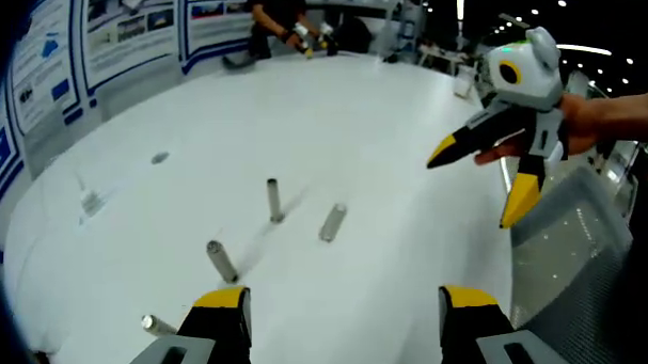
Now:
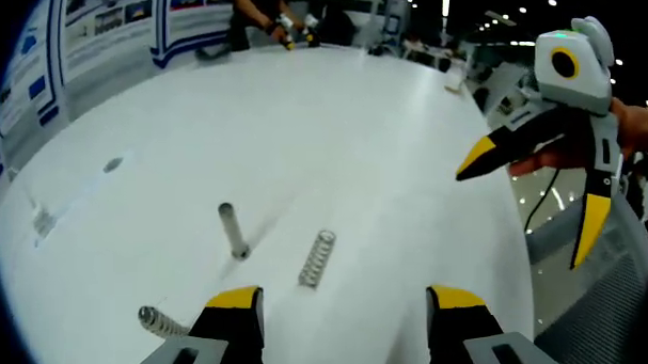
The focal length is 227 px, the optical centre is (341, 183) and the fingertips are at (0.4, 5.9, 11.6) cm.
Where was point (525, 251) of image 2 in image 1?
[508, 233]
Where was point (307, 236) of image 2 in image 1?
[326, 207]
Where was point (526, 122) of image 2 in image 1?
[483, 121]
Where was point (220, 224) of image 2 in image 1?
[265, 195]
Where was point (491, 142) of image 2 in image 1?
[453, 139]
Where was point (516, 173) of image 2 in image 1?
[480, 162]
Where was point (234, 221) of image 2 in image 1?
[276, 192]
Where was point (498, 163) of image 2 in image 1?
[460, 155]
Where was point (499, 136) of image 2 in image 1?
[459, 133]
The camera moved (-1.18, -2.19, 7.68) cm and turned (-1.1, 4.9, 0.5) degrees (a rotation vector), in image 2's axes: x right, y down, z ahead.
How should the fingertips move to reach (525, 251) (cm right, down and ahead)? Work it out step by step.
In image 1: (508, 233)
Lens distortion: too large to triangulate
Depth by eye ≈ 21.3 cm
Right of the camera ≈ 24.1 cm
Down from the camera ≈ 8.8 cm
From the fingertips = (right, down, depth) - fingertips = (24.1, 8.8, 21.3) - (0.4, 5.9, 11.6) = (23.7, 2.9, 9.7) cm
Between the fingers? no
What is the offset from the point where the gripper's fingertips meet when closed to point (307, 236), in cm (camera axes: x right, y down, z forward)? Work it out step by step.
In image 1: (326, 207)
Lens distortion: small
Corrected for the turn = (326, 207) rotated by (1.1, -4.9, -0.5) degrees = (307, 203)
Shift in y = 203 - 236 = -33 px
Pixels from centre = 203 - 183 = 20 px
Depth = (focal length * move down - pixels from centre * move ahead) / shift = (227 * (-2.19) - 20 * 7.68) / (-33) = (-497.13 - 153.6) / (-33) = -650.73 / (-33) = 19.7 cm
Right of the camera = (x - centre x) * depth / focal length = (307 - 341) * 19.7 / 227 = -3.0 cm
Down from the camera = (y - centre y) * depth / focal length = (236 - 183) * 19.7 / 227 = 4.6 cm
From the fingertips = (right, down, depth) - fingertips = (-3.0, 4.6, 19.7) - (0.4, 5.9, 11.6) = (-3.4, -1.3, 8.1) cm
Between the fingers? no
